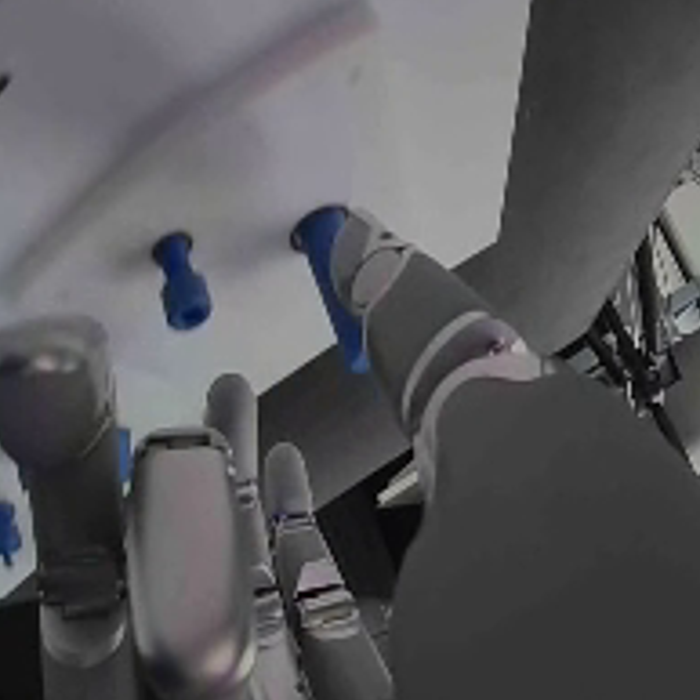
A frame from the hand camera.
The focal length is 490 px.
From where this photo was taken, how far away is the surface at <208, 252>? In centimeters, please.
Roughly 14.5 centimeters.

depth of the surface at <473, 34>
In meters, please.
Roughly 0.132 meters.

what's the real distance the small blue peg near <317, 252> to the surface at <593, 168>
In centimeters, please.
Roughly 18.7 centimeters.

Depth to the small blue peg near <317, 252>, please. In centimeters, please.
Roughly 15.0 centimeters.

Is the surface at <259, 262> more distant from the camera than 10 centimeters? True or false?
True.

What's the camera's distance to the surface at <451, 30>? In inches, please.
Roughly 5.0 inches.

